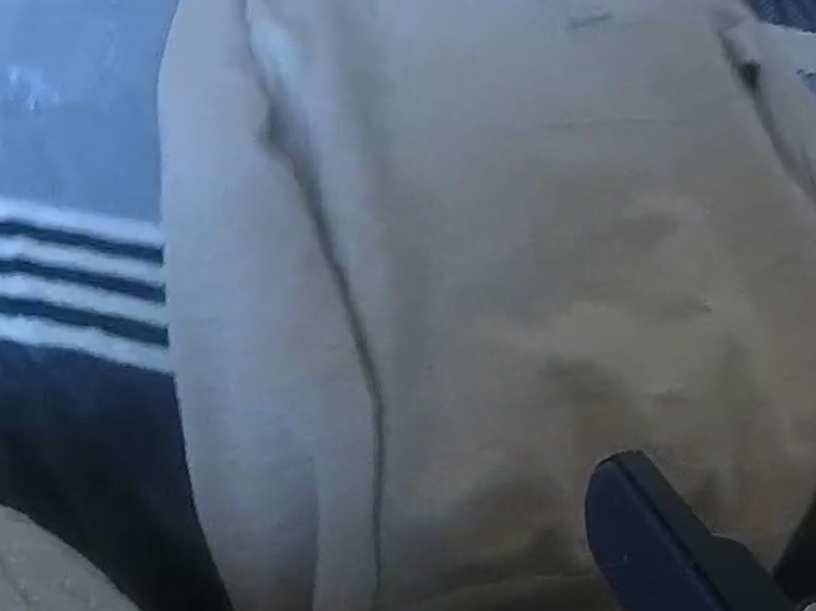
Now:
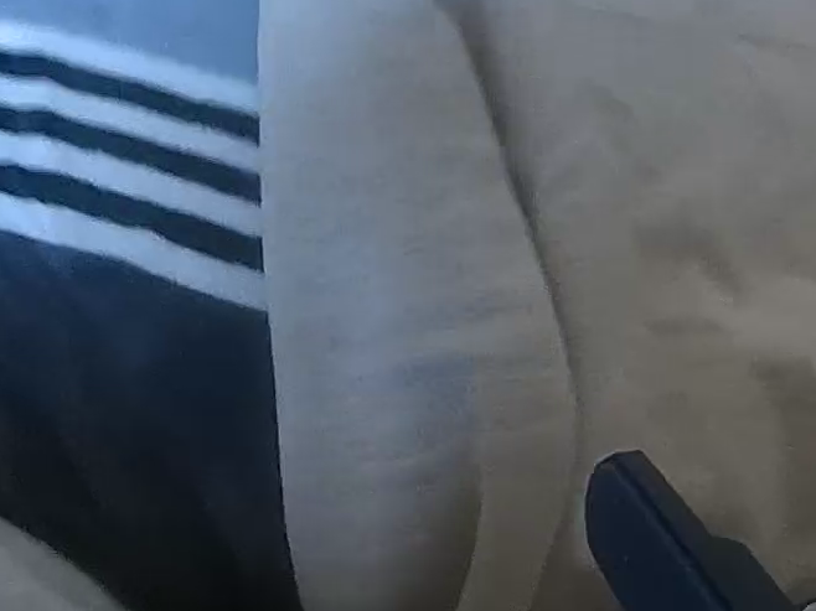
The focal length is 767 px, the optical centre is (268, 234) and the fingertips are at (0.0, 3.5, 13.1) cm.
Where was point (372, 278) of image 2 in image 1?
[238, 345]
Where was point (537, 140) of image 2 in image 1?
[352, 242]
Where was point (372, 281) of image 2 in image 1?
[237, 347]
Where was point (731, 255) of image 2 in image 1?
[527, 297]
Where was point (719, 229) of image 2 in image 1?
[518, 279]
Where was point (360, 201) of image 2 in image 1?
[227, 295]
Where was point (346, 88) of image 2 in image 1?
[217, 221]
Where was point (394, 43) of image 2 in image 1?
[247, 187]
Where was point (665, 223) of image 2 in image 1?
[470, 282]
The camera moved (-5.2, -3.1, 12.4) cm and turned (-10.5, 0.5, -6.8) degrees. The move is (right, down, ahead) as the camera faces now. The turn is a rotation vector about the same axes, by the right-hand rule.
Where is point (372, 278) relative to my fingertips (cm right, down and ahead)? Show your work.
In image 1: (238, 345)
Lens distortion: small
With the camera's turn undone = (238, 345) rotated by (10.5, -0.5, 6.8) degrees = (227, 199)
Disparity in x = 227 - 372 = -145 px
Pixels from centre = 227 - 268 = -41 px
Depth = (focal length * move right - pixels from centre * move ahead) / disparity = (767 * (-5.2) - (-41) * 12.4) / (-145) = (-3988.4 - (-508.4)) / (-145) = -3480 / (-145) = 24.0 cm
Right of the camera = (x - centre x) * depth / focal length = (372 - 268) * 24.0 / 767 = 3.3 cm
Down from the camera = (y - centre y) * depth / focal length = (278 - 234) * 24.0 / 767 = 1.4 cm
From the fingertips = (right, down, depth) - fingertips = (3.3, 1.4, 24.0) - (0.0, 3.5, 13.1) = (3.3, -2.1, 10.9) cm
Is that point where the fingertips would close? no
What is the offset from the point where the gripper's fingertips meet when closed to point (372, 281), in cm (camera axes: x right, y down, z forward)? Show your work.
In image 1: (237, 347)
Lens distortion: small
With the camera's turn undone = (237, 347) rotated by (10.5, -0.5, 6.8) degrees = (226, 201)
Disparity in x = 226 - 372 = -146 px
Pixels from centre = 226 - 268 = -42 px
Depth = (focal length * move right - pixels from centre * move ahead) / disparity = (767 * (-5.2) - (-42) * 12.4) / (-146) = (-3988.4 - (-520.8)) / (-146) = -3467.6 / (-146) = 23.8 cm
Right of the camera = (x - centre x) * depth / focal length = (372 - 268) * 23.8 / 767 = 3.2 cm
Down from the camera = (y - centre y) * depth / focal length = (281 - 234) * 23.8 / 767 = 1.5 cm
From the fingertips = (right, down, depth) - fingertips = (3.2, 1.5, 23.8) - (0.0, 3.5, 13.1) = (3.2, -2.0, 10.7) cm
Is that point where the fingertips would close? no
